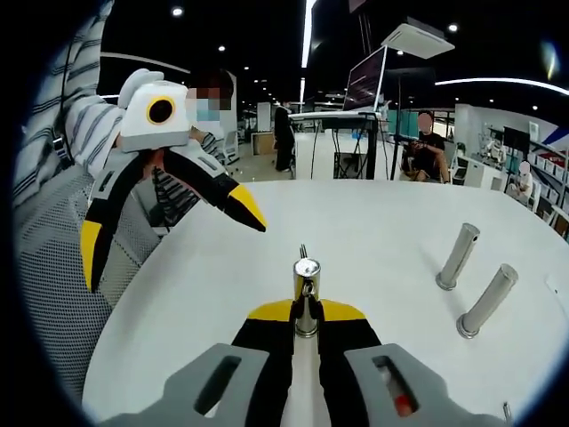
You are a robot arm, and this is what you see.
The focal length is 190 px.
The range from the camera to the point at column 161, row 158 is 0.168 m.
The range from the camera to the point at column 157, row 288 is 0.142 m.
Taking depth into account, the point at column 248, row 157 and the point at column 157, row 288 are 5.398 m apart.
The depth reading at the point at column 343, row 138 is 1.816 m.
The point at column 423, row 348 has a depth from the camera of 0.088 m.
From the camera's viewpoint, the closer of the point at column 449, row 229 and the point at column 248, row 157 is the point at column 449, row 229.
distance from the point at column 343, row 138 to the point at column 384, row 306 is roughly 1.959 m
